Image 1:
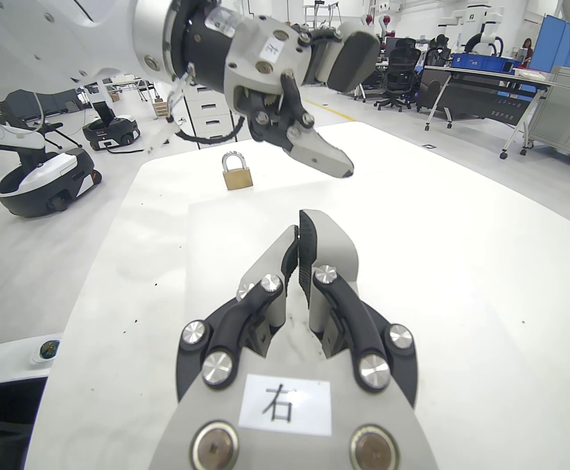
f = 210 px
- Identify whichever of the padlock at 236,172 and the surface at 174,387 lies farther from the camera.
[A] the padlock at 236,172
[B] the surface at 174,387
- A
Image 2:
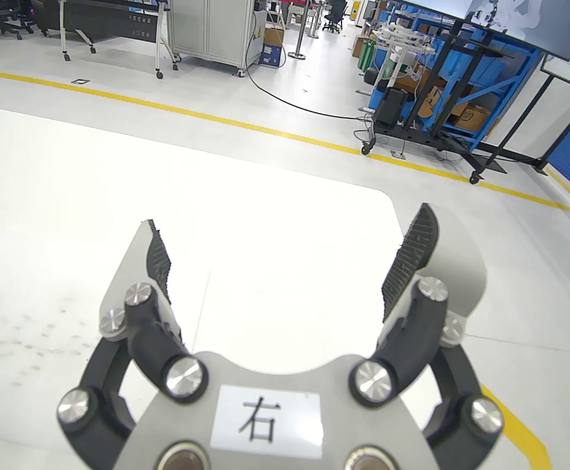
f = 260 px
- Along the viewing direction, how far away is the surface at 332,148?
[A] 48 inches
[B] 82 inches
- B
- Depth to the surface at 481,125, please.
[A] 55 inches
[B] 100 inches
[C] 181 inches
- B
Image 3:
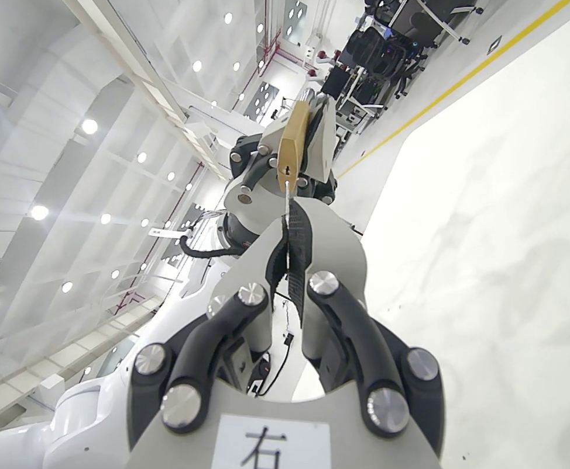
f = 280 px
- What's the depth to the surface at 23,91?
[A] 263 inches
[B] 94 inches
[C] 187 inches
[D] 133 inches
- B
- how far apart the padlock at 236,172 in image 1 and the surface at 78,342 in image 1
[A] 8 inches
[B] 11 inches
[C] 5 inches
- B
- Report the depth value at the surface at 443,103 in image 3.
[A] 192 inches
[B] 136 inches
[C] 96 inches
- C
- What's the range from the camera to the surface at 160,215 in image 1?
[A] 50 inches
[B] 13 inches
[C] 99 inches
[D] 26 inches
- B
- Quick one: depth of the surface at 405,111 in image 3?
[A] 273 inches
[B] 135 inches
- B
